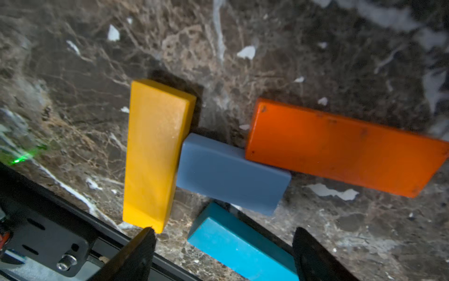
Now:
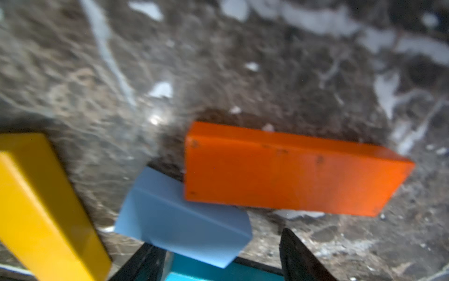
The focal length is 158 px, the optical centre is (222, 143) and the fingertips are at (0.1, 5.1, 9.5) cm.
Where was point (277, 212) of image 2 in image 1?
[310, 186]
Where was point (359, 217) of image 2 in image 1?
[388, 209]
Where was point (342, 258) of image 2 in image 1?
[362, 256]
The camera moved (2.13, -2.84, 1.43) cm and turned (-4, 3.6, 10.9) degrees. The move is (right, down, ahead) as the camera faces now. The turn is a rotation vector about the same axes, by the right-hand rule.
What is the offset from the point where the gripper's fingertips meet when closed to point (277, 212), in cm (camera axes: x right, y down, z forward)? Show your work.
Same point in image 1: (310, 186)
Lens distortion: small
Corrected for the turn = (310, 186) rotated by (4, -3.6, -10.9) degrees = (302, 158)
Parallax in y = 158 - 212 = -54 px
Pixels from centre = 158 - 143 = 15 px
Depth = (focal length * move down - pixels from centre * move ahead) / parallax = (158 * (-2.84) - 15 * 1.43) / (-54) = (-448.72 - 21.45) / (-54) = -470.17 / (-54) = 8.7 cm
Right of the camera ~ 3.0 cm
Down from the camera ~ 3.6 cm
From the fingertips = (right, down, depth) - fingertips = (3.0, 3.6, 8.7) - (0.1, 5.1, 9.5) = (2.9, -1.5, -0.8) cm
Between the fingers? maybe
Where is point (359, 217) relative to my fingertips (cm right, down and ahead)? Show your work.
Same point in image 1: (388, 209)
Lens distortion: small
Corrected for the turn = (388, 209) rotated by (4, -3.6, -10.9) degrees = (373, 164)
Parallax in y = 164 - 217 = -53 px
Pixels from centre = 164 - 143 = 21 px
Depth = (focal length * move down - pixels from centre * move ahead) / parallax = (158 * (-2.84) - 21 * 1.43) / (-53) = (-448.72 - 30.03) / (-53) = -478.75 / (-53) = 9.0 cm
Right of the camera ~ 7.9 cm
Down from the camera ~ 4.0 cm
From the fingertips = (right, down, depth) - fingertips = (7.9, 4.0, 9.0) - (0.1, 5.1, 9.5) = (7.8, -1.1, -0.5) cm
Between the fingers? no
